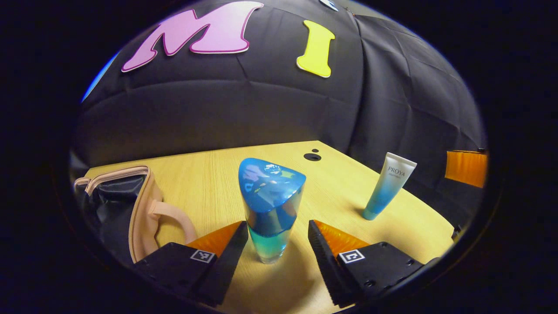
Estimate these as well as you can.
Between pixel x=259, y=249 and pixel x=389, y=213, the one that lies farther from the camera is pixel x=389, y=213.
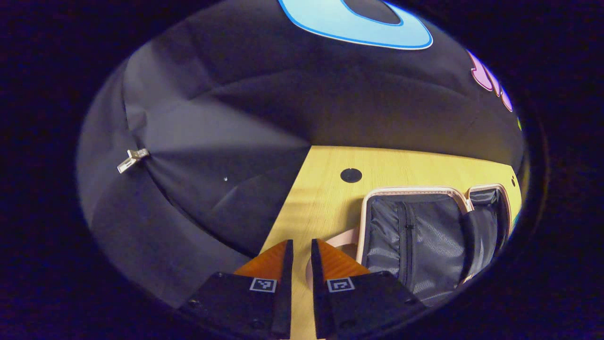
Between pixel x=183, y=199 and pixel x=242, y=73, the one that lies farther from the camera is pixel x=183, y=199.
